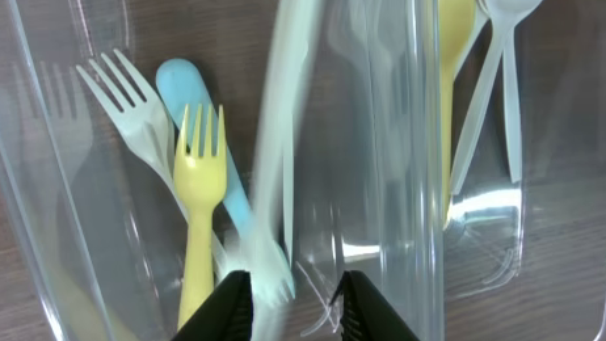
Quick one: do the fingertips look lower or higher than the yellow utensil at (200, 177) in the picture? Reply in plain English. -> The fingertips are lower in the picture.
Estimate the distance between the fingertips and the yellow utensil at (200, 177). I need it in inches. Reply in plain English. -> Distance from the fingertips to the yellow utensil at (200, 177): 5 in.
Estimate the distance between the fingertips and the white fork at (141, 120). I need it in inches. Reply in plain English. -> Distance from the fingertips to the white fork at (141, 120): 6 in.
